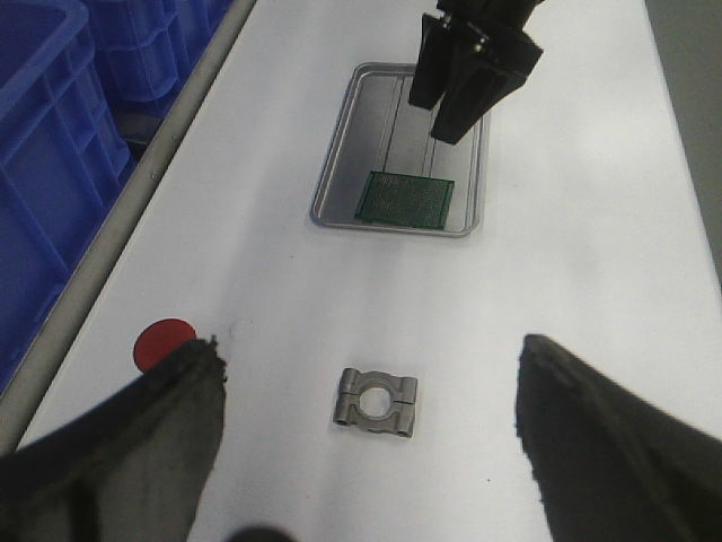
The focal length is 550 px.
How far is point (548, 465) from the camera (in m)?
0.099
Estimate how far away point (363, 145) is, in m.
0.546
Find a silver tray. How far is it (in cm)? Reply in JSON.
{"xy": [381, 132], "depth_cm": 55.5}
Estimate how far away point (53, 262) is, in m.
0.419
